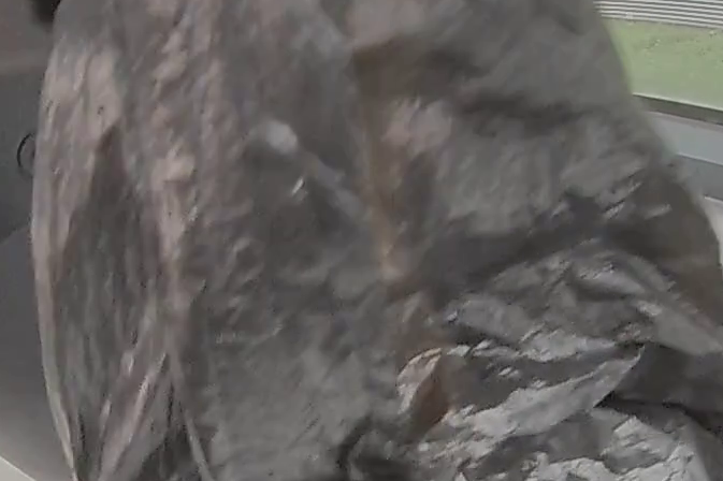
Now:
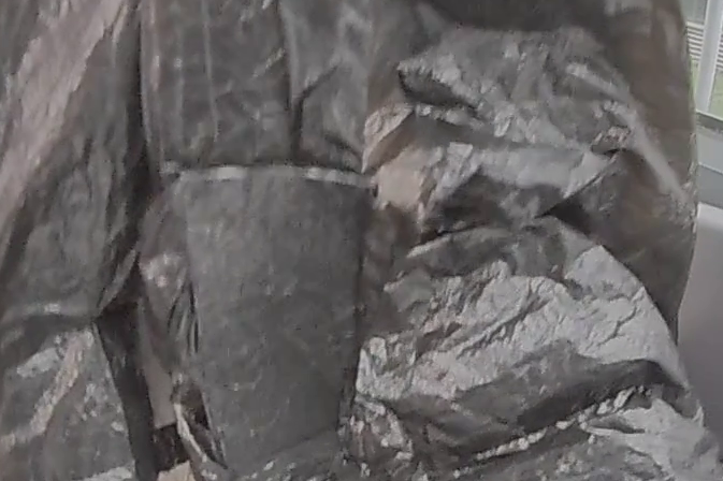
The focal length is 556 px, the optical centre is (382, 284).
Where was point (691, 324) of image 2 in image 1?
out of view
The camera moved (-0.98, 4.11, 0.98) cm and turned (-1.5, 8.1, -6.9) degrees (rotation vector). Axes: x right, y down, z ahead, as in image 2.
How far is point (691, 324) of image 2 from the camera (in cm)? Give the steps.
Same point in image 1: out of view, so can't triangulate
Depth ≈ 20.5 cm
